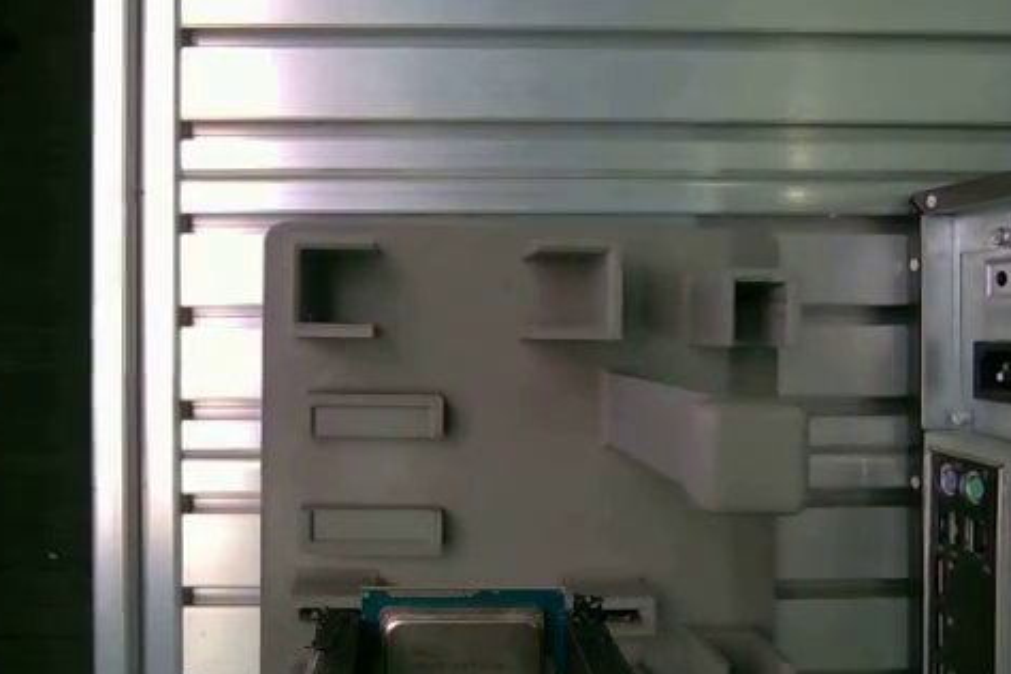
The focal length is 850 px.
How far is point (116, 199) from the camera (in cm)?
35.7
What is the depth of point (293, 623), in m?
0.351
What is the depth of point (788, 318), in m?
0.320
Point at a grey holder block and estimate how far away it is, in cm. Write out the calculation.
Position in the image: (734, 453)
Edge pixels: (693, 499), (711, 396)
Apparent span = √((711 - 693)² + (499 - 396)²) = 105 px
Actual span ≈ 2.8 cm
Depth = focal length · actual span / apparent span = 850 · 2.8 / 105 = 22.7 cm
